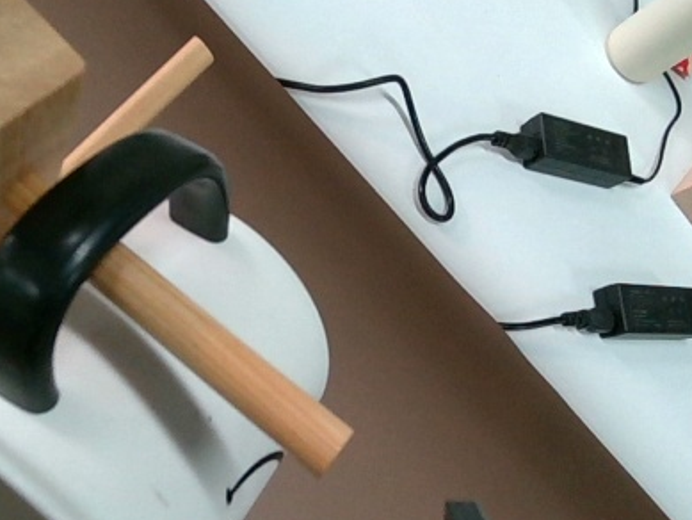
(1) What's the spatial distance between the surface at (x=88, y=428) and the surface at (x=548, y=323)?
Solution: 51.5 cm
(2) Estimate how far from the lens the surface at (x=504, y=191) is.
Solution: 61.4 cm
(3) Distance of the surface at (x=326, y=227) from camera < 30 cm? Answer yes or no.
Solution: No
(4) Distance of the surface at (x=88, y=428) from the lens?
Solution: 12.7 cm
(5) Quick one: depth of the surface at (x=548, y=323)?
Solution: 59.2 cm
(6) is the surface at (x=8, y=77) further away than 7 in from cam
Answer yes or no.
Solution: No
